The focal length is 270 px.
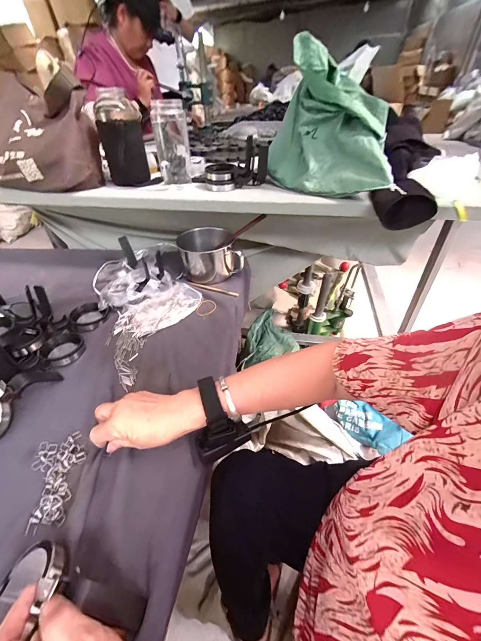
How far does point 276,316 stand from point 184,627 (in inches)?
40.13

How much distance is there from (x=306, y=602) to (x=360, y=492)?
161 millimetres

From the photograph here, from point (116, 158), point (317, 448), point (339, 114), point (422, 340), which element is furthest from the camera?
point (317, 448)

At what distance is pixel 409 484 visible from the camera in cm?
22.8

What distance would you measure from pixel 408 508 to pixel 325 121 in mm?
591

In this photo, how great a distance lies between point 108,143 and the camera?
602 mm

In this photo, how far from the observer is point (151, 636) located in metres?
0.244

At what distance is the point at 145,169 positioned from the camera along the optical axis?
2.153 feet

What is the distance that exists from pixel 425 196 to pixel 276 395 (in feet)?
1.401

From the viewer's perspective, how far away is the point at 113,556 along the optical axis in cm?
27.8

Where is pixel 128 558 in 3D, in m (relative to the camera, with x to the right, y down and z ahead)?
(-0.113, 0.241, 0.278)

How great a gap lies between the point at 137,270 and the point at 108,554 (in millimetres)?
507

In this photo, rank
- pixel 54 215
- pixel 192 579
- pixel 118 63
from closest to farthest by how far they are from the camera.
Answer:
pixel 192 579
pixel 54 215
pixel 118 63

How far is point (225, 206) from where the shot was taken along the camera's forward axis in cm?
57.0

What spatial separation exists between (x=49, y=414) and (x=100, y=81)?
136.8 cm

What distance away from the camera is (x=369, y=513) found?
23.4 cm

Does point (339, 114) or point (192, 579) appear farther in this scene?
point (192, 579)

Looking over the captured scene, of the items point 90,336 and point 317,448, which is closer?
point 90,336

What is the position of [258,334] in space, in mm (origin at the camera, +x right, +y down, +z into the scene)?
(59, 46, 926)

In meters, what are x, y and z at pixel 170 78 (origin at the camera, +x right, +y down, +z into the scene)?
(-0.315, -1.088, 1.232)

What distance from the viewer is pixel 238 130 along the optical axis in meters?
1.267

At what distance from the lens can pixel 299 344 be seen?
0.974 m
